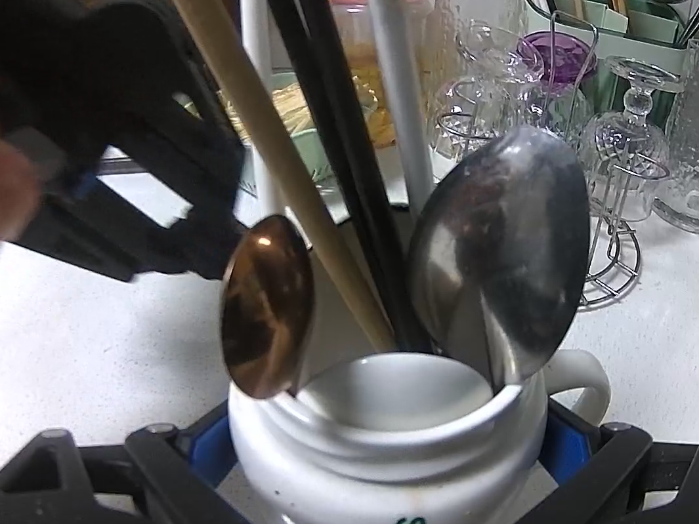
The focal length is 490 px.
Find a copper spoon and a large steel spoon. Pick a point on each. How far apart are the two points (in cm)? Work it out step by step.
Copper spoon: at (267, 307), depth: about 7.6 cm
Large steel spoon: at (502, 255), depth: about 7.9 cm
Gap in the image plane: about 3.9 cm
Depth gap = 7.9 - 7.6 = 0.3 cm
Distance = sqrt(gap in the image plane^2 + depth gap^2) = sqrt(3.9^2 + 0.3^2) = 3.9 cm
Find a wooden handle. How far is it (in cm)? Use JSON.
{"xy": [246, 98], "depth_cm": 7.5}
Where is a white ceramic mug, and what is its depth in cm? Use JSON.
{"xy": [351, 491], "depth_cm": 8.3}
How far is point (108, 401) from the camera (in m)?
0.227
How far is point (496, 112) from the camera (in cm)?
30.9
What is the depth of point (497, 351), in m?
0.086
